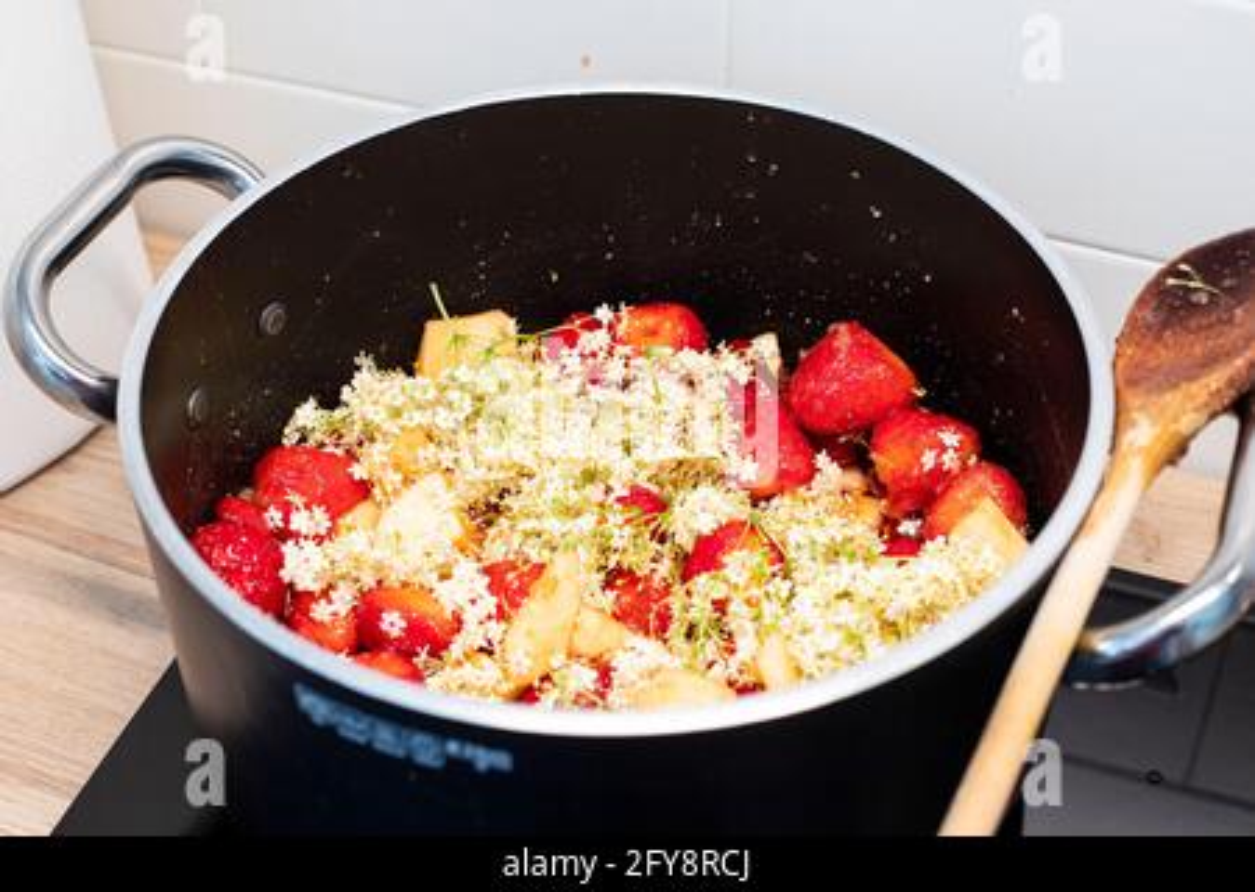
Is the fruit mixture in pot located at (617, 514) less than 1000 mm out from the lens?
Yes.
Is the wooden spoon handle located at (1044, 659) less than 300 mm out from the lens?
No.
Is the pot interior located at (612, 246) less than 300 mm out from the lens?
No.
